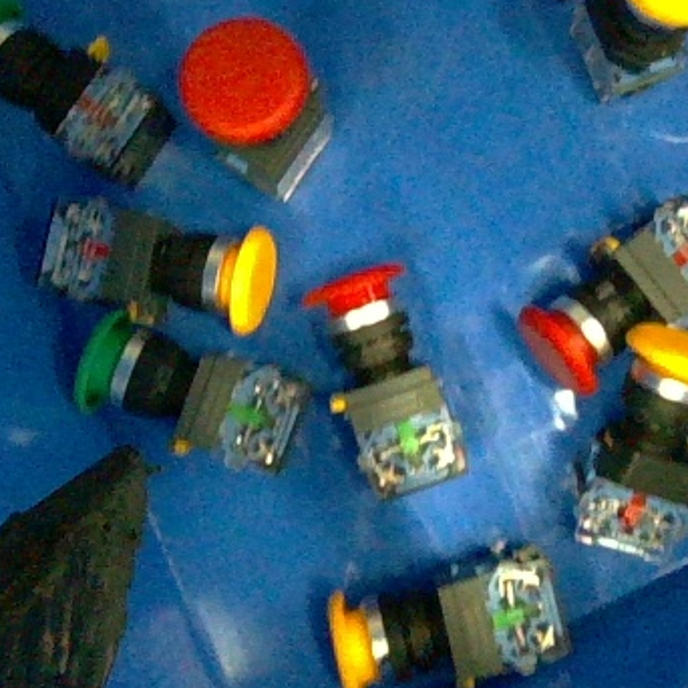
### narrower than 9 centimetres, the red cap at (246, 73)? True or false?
true

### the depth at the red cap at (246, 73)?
about 24 centimetres

